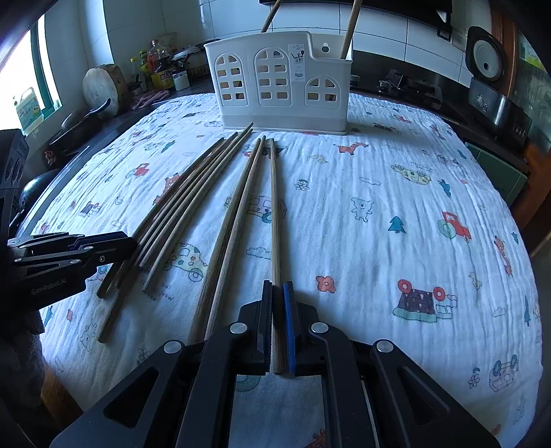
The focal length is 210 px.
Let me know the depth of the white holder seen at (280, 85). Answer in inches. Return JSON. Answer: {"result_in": 8.7}
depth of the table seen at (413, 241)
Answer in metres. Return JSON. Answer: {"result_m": 0.143}
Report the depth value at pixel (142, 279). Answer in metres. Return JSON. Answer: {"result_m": 0.139}
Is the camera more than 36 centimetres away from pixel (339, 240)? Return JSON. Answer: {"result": false}
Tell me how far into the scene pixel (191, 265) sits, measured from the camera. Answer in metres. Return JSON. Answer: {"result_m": 0.144}
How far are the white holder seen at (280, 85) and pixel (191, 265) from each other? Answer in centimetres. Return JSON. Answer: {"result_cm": 23.3}
